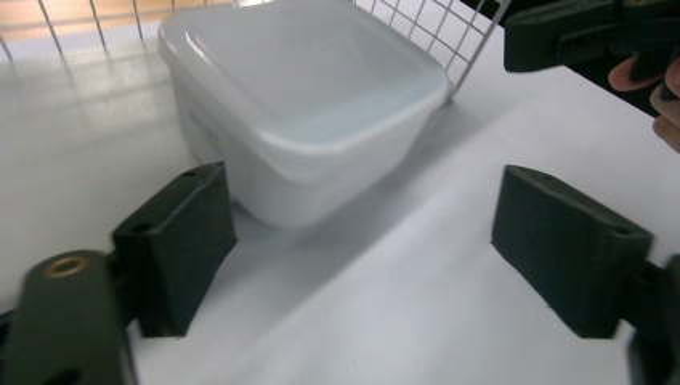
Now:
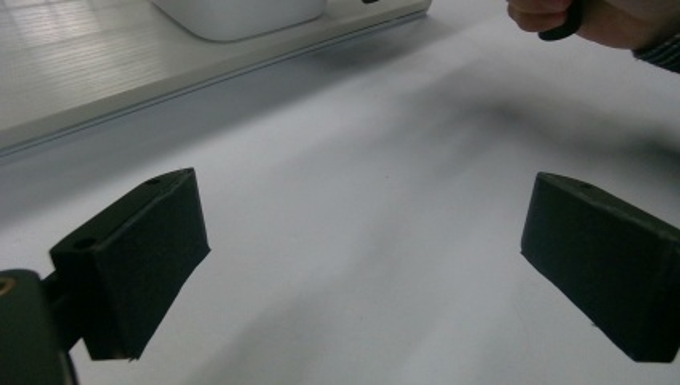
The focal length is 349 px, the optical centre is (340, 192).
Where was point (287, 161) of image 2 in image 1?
[301, 340]
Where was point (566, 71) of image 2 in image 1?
[597, 181]
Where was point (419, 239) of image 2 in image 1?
out of view
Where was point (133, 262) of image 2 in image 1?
on the gripper
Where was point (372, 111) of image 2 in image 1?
[398, 252]
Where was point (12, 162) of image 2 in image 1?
out of view
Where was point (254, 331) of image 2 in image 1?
out of view
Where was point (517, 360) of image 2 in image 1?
out of view
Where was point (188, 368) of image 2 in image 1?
out of view
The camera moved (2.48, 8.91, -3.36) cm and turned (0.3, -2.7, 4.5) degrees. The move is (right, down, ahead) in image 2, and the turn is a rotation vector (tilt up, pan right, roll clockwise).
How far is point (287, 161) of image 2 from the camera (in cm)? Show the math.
Match in image 1: (301, 340)
Lens distortion: small
With the camera's turn undone = (301, 340) rotated by (-0.3, 2.7, -4.5) degrees = (329, 344)
Shift in y = 344 - 161 = 183 px
Pixels from centre = 344 - 192 = 152 px
Depth = (focal length * move down - pixels from centre * move ahead) / shift = (349 * 8.91 - 152 * (-3.36)) / 183 = (3109.59 - (-510.72)) / 183 = 3620.31 / 183 = 19.8 cm
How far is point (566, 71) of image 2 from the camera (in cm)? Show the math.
Match in image 1: (597, 181)
Lens distortion: small
With the camera's turn undone = (597, 181) rotated by (-0.3, 2.7, -4.5) degrees = (622, 161)
Shift in y = 161 - 71 = 90 px
Pixels from centre = 161 - 192 = -31 px
Depth = (focal length * move down - pixels from centre * move ahead) / shift = (349 * 8.91 - (-31) * (-3.36)) / 90 = (3109.59 - 104.16) / 90 = 3005.43 / 90 = 33.4 cm
